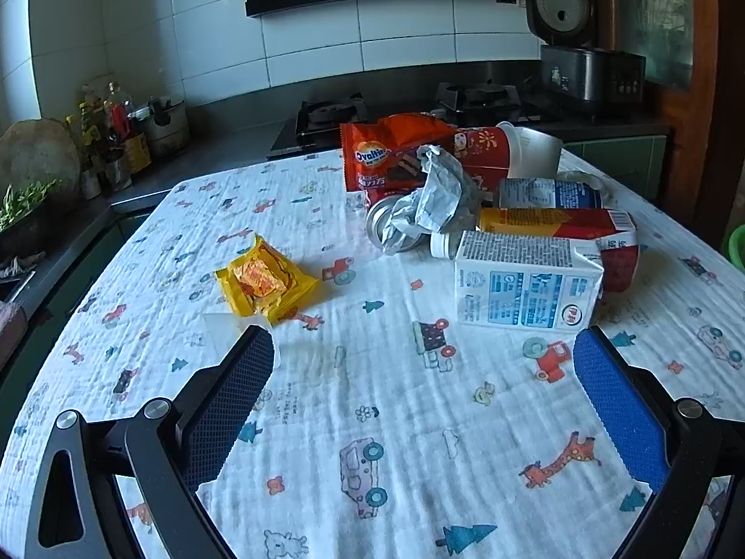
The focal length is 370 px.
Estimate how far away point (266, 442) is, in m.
0.197
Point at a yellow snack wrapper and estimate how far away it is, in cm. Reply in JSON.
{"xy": [261, 282], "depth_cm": 32.8}
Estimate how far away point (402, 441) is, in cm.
20.0
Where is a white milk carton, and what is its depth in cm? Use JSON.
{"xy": [536, 282], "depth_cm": 25.0}
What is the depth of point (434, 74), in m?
1.205
